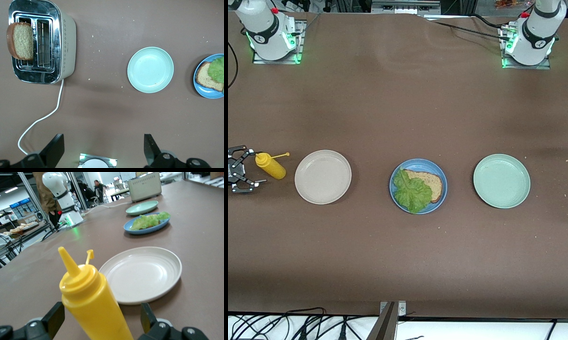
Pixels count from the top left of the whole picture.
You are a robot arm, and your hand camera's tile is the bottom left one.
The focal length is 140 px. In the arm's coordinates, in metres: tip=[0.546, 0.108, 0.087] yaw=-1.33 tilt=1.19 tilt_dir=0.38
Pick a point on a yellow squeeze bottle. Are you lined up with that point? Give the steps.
Yellow squeeze bottle: pixel (92, 301)
Spot straight below the gripper: (103, 305)
Gap right in the picture ≈ 0.006 m (measured parallel to the ground, though from here the point appears left of the landing spot)
Gap up in the picture ≈ -0.029 m (measured parallel to the ground, though from here the point appears above the landing spot)
Picture right, in the arm's axes = (cos(yaw), sin(yaw)) = (cos(-1.33), sin(-1.33)) = (0.238, -0.971)
Picture up, in the arm's axes = (-sin(yaw), cos(yaw)) = (0.971, 0.238)
Move = gap right × picture right + gap up × picture up = 0.006 × (0.238, -0.971) + (-0.029) × (0.971, 0.238) = (-0.027, -0.013) m
Goal = tip + move = (0.546, 0.108) + (-0.027, -0.013) = (0.519, 0.095) m
Length of the move = √((-0.027)² + (-0.013)²) = 0.030 m
Lined up (within 0.02 m)? 0.030 ≥ 0.02, so no
